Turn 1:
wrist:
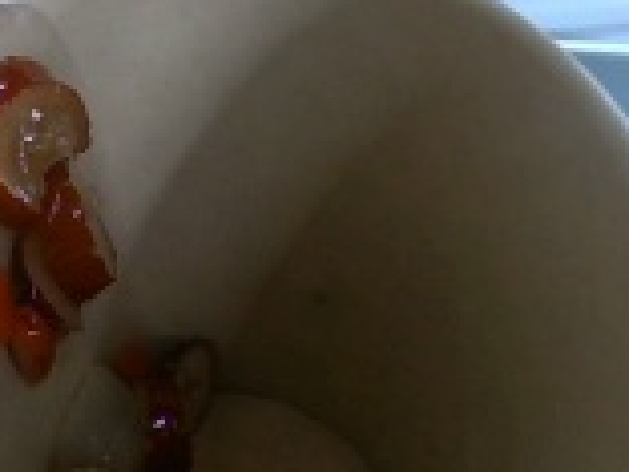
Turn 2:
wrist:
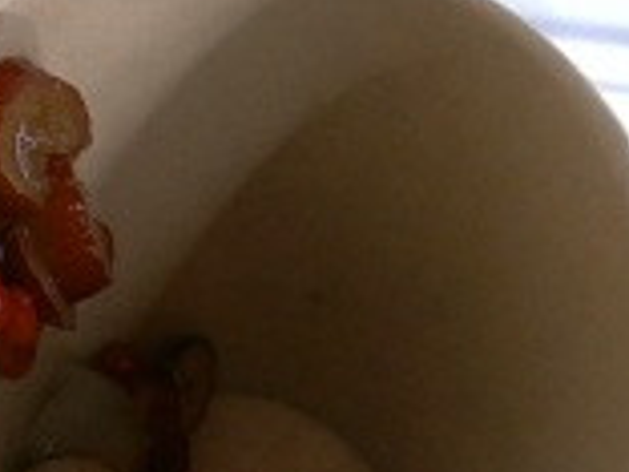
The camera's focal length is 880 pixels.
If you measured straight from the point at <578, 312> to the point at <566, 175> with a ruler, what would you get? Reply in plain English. Best guess: 1.3 centimetres.
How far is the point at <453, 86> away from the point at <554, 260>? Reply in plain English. My estimate is 2.1 centimetres.
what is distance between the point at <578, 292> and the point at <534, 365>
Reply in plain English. About 1.0 centimetres apart.
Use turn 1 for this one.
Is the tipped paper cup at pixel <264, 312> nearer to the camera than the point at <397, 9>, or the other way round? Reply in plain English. Should be the point at <397, 9>.
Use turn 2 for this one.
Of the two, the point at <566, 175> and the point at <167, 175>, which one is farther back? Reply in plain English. The farther one is the point at <167, 175>.
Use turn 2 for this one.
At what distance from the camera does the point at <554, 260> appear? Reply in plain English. Looks like 9.2 centimetres.
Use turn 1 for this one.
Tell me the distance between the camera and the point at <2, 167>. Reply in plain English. It's 8.6 centimetres away.
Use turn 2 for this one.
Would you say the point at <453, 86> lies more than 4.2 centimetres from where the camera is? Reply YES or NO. YES.
